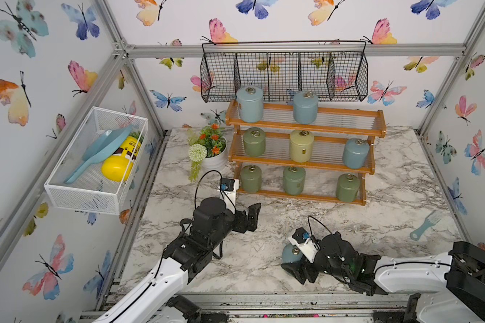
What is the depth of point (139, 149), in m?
0.766
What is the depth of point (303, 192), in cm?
102.7
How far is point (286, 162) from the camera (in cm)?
92.7
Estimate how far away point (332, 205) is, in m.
1.004
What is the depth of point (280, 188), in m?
1.045
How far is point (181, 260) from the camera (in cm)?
55.5
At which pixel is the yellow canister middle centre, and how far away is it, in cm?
(301, 140), 88.1 cm
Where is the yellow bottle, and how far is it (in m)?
(118, 167), 0.708 m
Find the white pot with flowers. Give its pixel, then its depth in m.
(209, 154), 1.011 m
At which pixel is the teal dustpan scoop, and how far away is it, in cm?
(104, 146), 68.7 cm
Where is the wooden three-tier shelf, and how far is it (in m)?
(328, 159), 0.969 m
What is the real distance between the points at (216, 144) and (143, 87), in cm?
37.9
